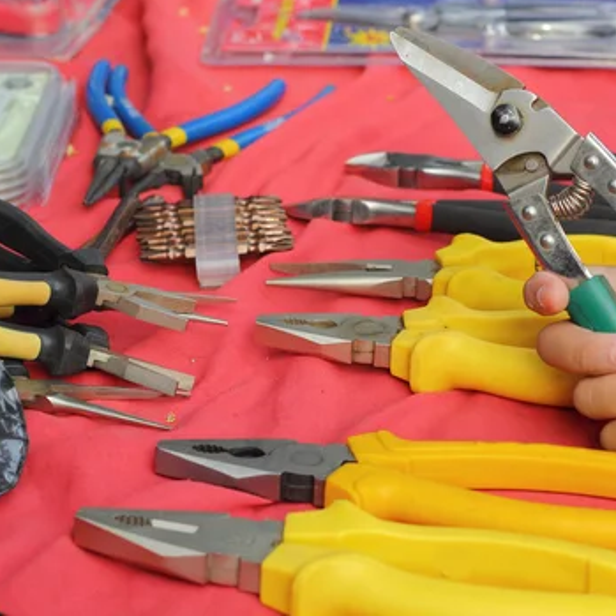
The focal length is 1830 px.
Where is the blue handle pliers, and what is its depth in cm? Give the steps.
Pixel: (150, 143)
Edge pixels: (101, 138), (281, 97)
Apparent span = √((281 - 101)² + (138 - 97)²) = 185 px
Actual span ≈ 8.8 cm
Distance = focal length · actual span / apparent span = 1830 · 8.8 / 185 = 87.0 cm
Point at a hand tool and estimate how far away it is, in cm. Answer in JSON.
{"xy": [447, 498], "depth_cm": 62.4}
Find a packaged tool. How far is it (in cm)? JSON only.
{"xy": [466, 27], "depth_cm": 98.4}
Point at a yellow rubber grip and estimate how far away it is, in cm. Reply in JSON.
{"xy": [514, 516], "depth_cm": 62.1}
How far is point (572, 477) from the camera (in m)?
0.65
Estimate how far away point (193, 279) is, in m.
0.78
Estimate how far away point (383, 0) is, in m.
1.01
